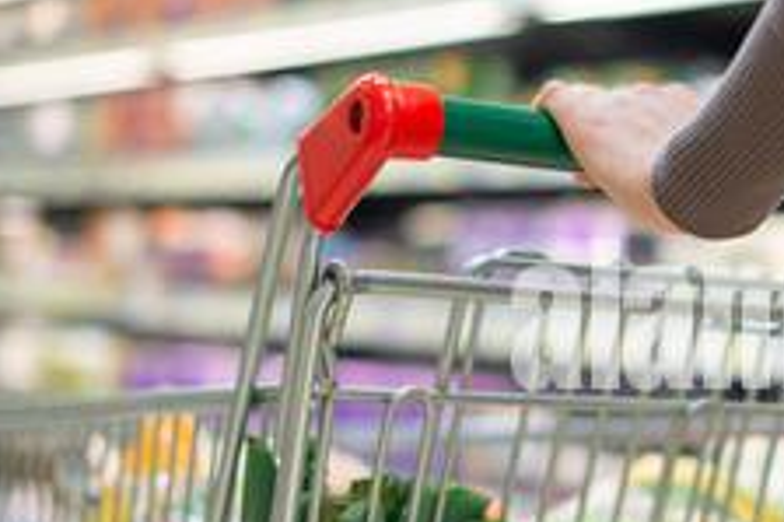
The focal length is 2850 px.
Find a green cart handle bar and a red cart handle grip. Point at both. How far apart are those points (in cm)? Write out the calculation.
Green cart handle bar: pixel (523, 145), depth ≈ 167.1 cm
Red cart handle grip: pixel (365, 145), depth ≈ 164.6 cm
Offset across the image ≈ 8.9 cm
Depth offset = 167.1 - 164.6 = 2.5 cm
Straight-line distance = sqrt(offset across the image^2 + depth offset^2) = sqrt(8.9^2 + 2.5^2) = 9.2 cm
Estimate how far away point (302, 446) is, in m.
1.721
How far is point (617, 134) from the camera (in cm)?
158.4
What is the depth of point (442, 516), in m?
1.865
